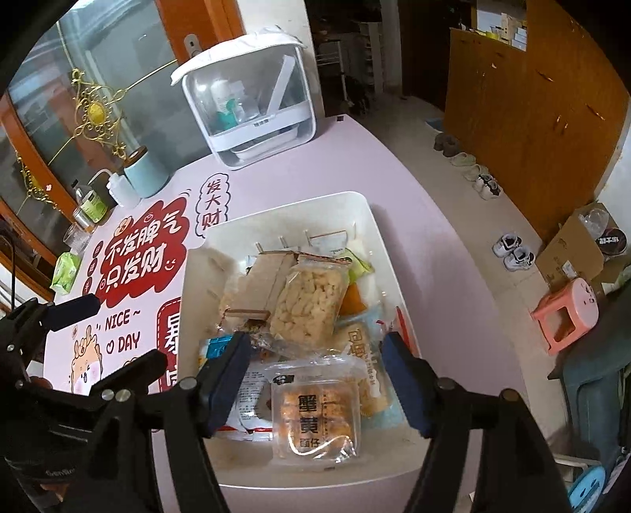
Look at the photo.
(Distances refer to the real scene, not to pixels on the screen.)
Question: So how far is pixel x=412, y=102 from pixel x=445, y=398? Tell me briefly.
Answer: Around 310.3 centimeters.

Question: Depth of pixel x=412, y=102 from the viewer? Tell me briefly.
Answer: 215.0 centimeters from the camera.

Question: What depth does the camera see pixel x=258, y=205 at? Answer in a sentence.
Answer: The depth is 44.2 centimeters.

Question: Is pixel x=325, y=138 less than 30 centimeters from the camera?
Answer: No.

